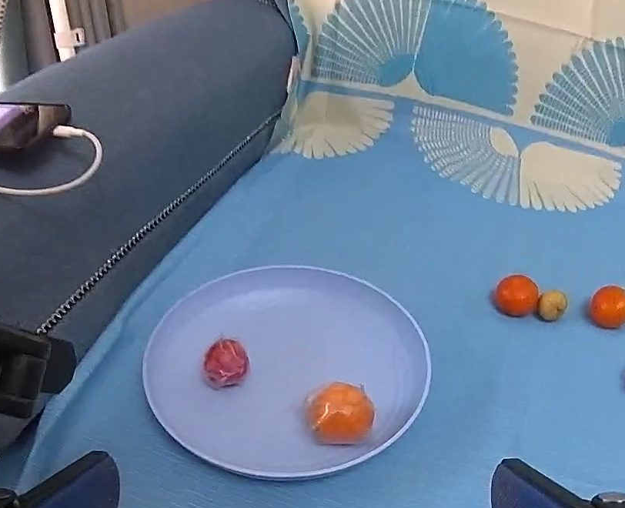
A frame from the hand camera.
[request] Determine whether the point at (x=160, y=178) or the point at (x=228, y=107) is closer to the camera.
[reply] the point at (x=160, y=178)
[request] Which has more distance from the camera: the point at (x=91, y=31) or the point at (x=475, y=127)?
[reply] the point at (x=91, y=31)
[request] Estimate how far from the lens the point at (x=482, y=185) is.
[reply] 64.3 cm
